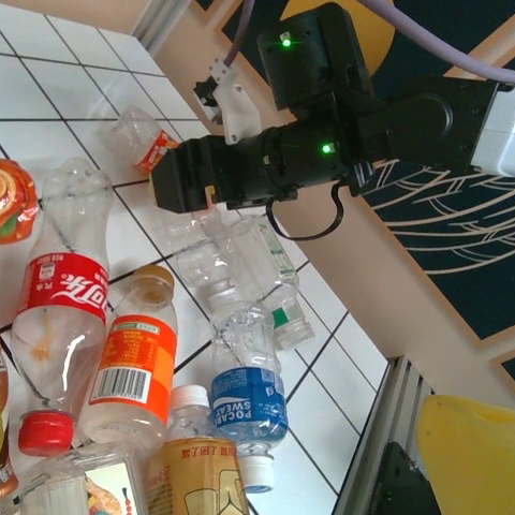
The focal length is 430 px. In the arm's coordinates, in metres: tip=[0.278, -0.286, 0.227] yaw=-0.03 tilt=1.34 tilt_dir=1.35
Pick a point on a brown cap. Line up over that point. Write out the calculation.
Brown cap: at (151, 270)
Going straight down, the gripper lands: below the image
Gap right in the image ≈ 0.071 m
Gap up in the image ≈ 0.221 m
Image right, in the arm's axes = (cos(yaw), sin(yaw)) = (cos(-0.03), sin(-0.03)) = (1.000, -0.030)
Image up, in the arm's axes = (-sin(yaw), cos(yaw)) = (0.030, 1.000)
Move = gap right × image right + gap up × image up = 0.071 × (1.000, -0.030) + 0.221 × (0.030, 1.000) = (0.078, 0.219) m
New position = tip + move = (0.278, -0.286) + (0.078, 0.219) = (0.356, -0.067) m
Distance to move = √(0.078² + 0.219²) = 0.232 m
Lined up to begin with (within 0.02 m)? 0.232 ≥ 0.02, so no
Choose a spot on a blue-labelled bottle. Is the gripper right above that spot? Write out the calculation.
Blue-labelled bottle: at (249, 399)
Going straight down, the gripper lands: below the image
Gap right in the image ≈ 0.166 m
Gap up in the image ≈ 0.124 m
Image right, in the arm's axes = (cos(yaw), sin(yaw)) = (cos(-0.03), sin(-0.03)) = (1.000, -0.030)
Image up, in the arm's axes = (-sin(yaw), cos(yaw)) = (0.030, 1.000)
Move = gap right × image right + gap up × image up = 0.166 × (1.000, -0.030) + 0.124 × (0.030, 1.000) = (0.170, 0.119) m
New position = tip + move = (0.278, -0.286) + (0.170, 0.119) = (0.448, -0.167) m
Distance to move = √(0.170² + 0.119²) = 0.208 m
Lined up (within 0.02 m)? 0.208 ≥ 0.02, so no
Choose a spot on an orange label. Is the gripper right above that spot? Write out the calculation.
Orange label: at (134, 376)
Going straight down, the gripper lands: below the image
Gap right in the image ≈ 0.060 m
Gap up in the image ≈ 0.105 m
Image right, in the arm's axes = (cos(yaw), sin(yaw)) = (cos(-0.03), sin(-0.03)) = (1.000, -0.030)
Image up, in the arm's axes = (-sin(yaw), cos(yaw)) = (0.030, 1.000)
Move = gap right × image right + gap up × image up = 0.060 × (1.000, -0.030) + 0.105 × (0.030, 1.000) = (0.063, 0.103) m
New position = tip + move = (0.278, -0.286) + (0.063, 0.103) = (0.341, -0.183) m
Distance to move = √(0.063² + 0.103²) = 0.121 m
Lined up (within 0.02 m)? 0.121 ≥ 0.02, so no
